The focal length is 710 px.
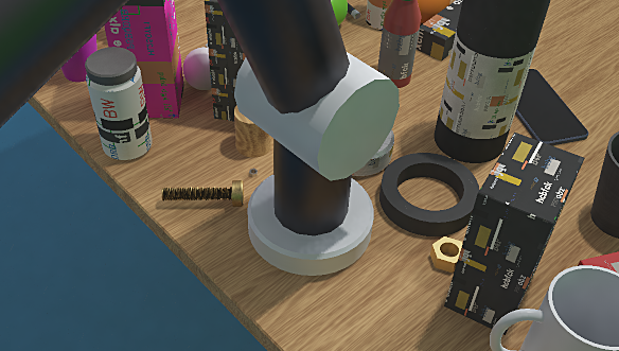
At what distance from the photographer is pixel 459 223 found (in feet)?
2.596

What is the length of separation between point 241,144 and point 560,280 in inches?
16.07

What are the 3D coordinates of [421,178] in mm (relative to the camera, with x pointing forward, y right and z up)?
(860, 134, -4)

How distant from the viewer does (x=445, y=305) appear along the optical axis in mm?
727

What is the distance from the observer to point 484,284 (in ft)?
2.220

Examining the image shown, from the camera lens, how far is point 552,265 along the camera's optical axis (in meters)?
0.773

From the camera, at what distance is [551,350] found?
1.995 ft

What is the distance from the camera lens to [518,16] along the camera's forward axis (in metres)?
0.736

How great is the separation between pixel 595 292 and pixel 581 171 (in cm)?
26.6

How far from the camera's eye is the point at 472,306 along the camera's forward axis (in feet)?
2.318

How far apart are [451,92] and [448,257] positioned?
0.202 metres

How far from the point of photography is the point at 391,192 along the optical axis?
80.9 cm

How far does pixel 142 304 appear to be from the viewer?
1.559 meters

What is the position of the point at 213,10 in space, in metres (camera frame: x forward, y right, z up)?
(0.810, -0.109, 0.188)

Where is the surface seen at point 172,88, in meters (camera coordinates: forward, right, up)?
(0.890, -0.172, 0.109)

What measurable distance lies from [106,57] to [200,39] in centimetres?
27.3

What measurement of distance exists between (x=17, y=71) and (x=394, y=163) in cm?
56.1
